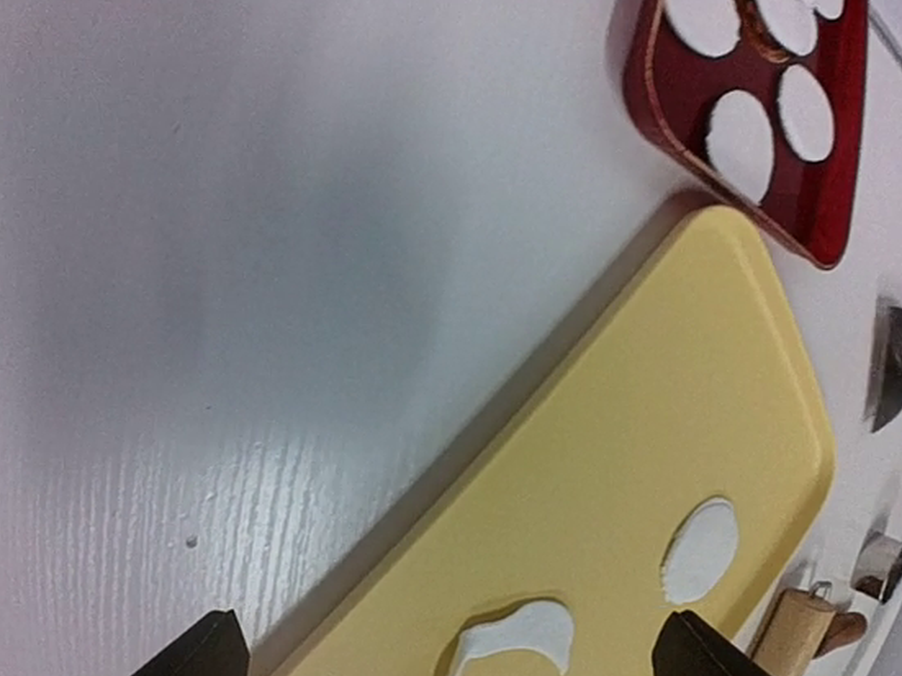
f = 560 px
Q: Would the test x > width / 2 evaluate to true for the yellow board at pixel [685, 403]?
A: yes
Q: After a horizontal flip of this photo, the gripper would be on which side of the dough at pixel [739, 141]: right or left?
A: right
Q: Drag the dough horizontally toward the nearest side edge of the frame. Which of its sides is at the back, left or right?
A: left
